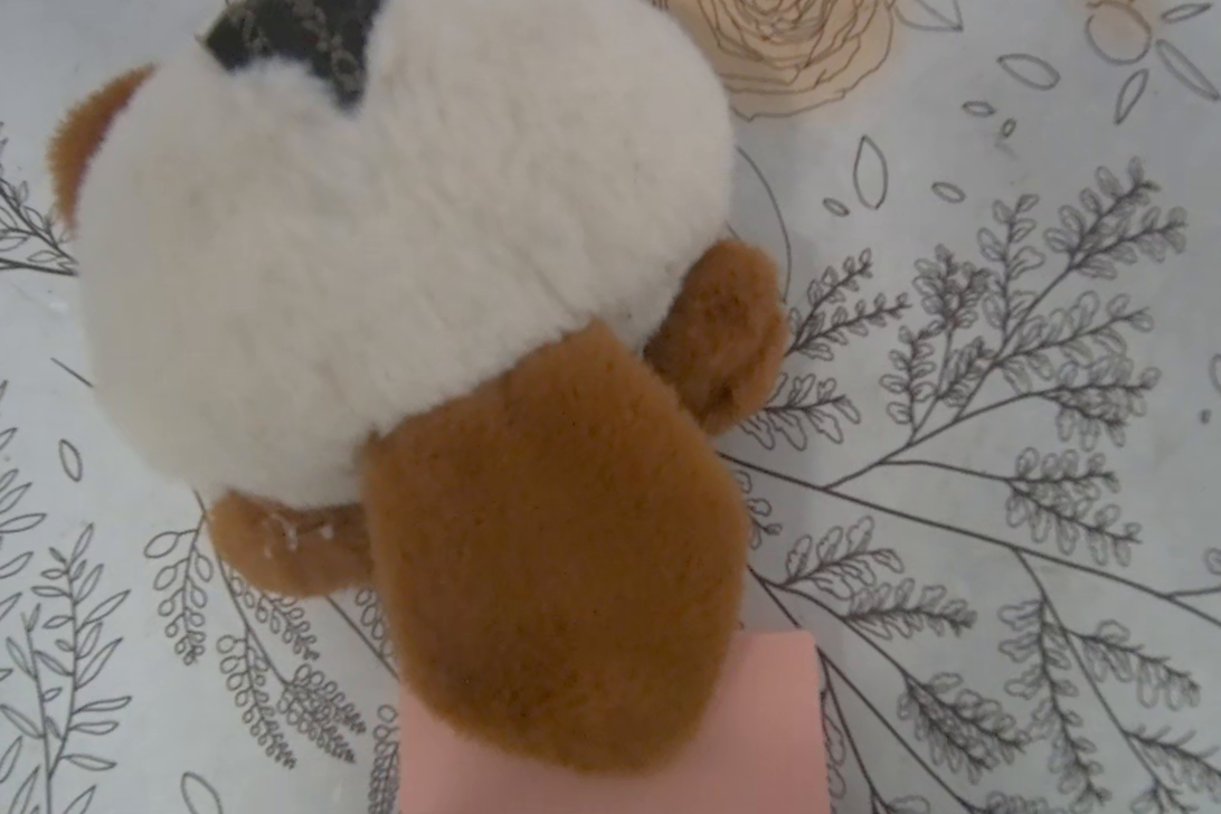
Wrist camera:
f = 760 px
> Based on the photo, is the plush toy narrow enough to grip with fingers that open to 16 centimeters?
Yep
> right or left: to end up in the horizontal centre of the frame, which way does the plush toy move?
right
